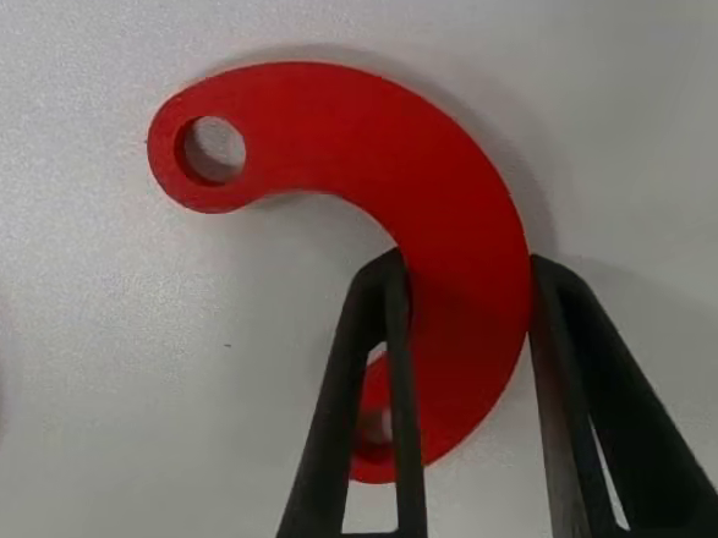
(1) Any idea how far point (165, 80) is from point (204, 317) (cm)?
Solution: 3.7 centimetres.
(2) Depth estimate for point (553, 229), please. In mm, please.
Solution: 121 millimetres.
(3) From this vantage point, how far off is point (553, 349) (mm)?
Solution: 103 millimetres.
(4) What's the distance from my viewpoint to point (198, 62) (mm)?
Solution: 119 millimetres.
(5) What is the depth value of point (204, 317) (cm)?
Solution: 12.9 centimetres.
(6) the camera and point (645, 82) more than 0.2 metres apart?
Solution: No.
